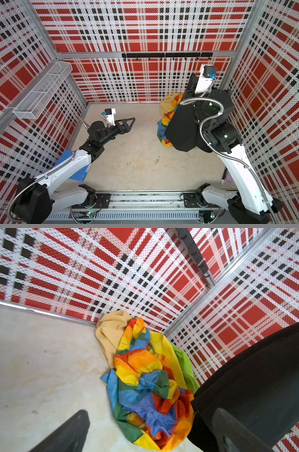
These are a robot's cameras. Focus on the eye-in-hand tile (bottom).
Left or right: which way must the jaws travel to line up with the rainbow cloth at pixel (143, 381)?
Left
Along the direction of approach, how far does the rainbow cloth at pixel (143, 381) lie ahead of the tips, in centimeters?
Roughly 26.4 cm
